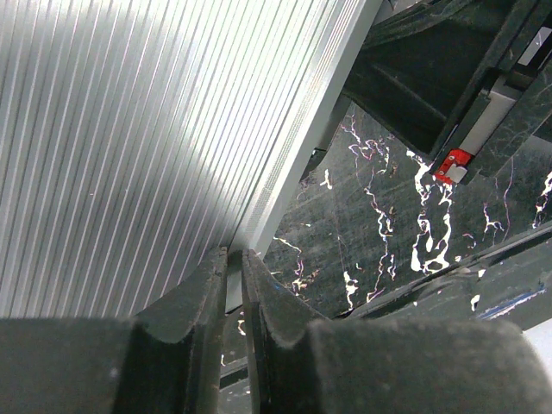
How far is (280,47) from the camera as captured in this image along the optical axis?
121mm

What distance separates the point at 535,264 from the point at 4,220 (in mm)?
461

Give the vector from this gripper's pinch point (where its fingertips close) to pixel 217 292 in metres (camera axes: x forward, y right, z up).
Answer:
(-0.037, 0.000, -0.007)

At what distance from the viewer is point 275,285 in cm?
10.0

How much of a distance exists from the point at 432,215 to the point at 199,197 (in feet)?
0.808

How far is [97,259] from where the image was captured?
12.8 cm

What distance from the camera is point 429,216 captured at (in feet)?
1.056

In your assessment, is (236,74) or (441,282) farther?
(441,282)

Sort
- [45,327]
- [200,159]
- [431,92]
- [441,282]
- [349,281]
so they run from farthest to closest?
[441,282] > [349,281] > [431,92] > [200,159] > [45,327]

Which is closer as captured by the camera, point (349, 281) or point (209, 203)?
point (209, 203)

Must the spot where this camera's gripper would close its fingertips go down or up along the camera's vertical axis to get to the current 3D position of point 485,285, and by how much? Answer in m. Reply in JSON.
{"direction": "down", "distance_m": 0.060}

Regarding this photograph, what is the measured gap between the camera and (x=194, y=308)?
8.2 cm

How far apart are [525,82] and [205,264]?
0.121m

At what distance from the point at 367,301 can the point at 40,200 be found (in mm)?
288

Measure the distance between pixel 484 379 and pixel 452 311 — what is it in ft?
1.327

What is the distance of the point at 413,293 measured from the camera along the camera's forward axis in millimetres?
359

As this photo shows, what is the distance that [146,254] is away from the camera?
0.437ft

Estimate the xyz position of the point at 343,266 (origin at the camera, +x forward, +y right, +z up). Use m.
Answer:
(0.311, 0.054, -0.049)

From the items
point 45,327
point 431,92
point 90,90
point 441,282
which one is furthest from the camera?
point 441,282

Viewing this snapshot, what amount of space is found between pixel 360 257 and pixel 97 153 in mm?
242

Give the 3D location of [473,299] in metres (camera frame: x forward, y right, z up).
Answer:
(0.395, 0.198, -0.094)

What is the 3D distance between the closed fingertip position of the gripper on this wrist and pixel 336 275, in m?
0.181

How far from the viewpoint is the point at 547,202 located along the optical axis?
368mm

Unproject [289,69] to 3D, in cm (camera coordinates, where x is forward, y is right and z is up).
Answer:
(12.5, 0.4, 4.6)

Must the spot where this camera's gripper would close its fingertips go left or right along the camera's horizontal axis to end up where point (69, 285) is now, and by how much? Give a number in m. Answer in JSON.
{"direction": "left", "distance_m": 0.057}

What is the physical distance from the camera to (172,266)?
13.9 centimetres

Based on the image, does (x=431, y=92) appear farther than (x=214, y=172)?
Yes
